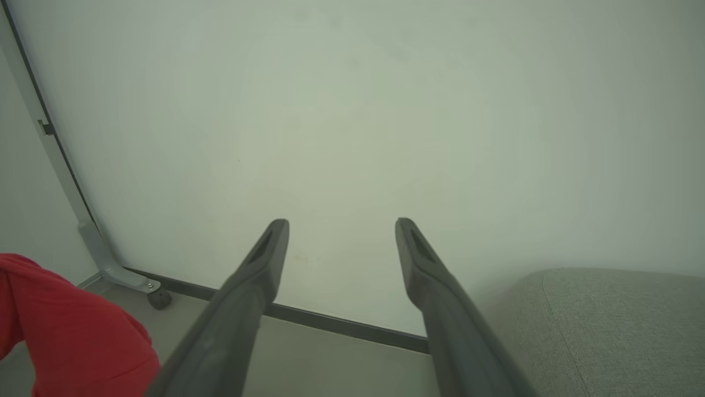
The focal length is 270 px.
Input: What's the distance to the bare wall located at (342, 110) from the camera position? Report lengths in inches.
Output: 16.8in
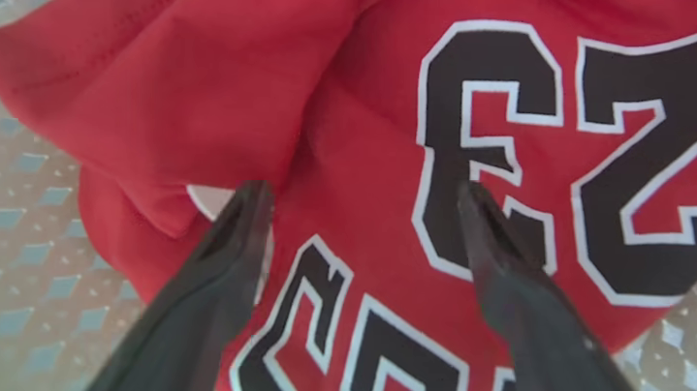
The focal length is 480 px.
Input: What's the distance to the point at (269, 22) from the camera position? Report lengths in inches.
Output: 4.9in
